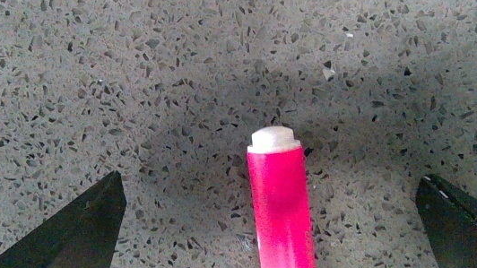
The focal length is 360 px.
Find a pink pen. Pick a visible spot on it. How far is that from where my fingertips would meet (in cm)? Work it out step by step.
Where the fingertips would meet: pixel (262, 184), depth ≈ 10.0 cm
Pink pen: pixel (283, 234), depth ≈ 9.4 cm
Ahead = object depth − fingertip depth = 9.4 − 10.0 = -0.6 cm
Right of the fingertips ≈ 0.5 cm
Down from the fingertips ≈ 1.2 cm
Distance = √(ahead² + right² + down²) = √((-0.6)² + 0.5² + 1.2²) = 1.4 cm
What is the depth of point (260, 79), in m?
0.107
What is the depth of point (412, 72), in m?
0.102
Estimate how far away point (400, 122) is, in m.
0.103
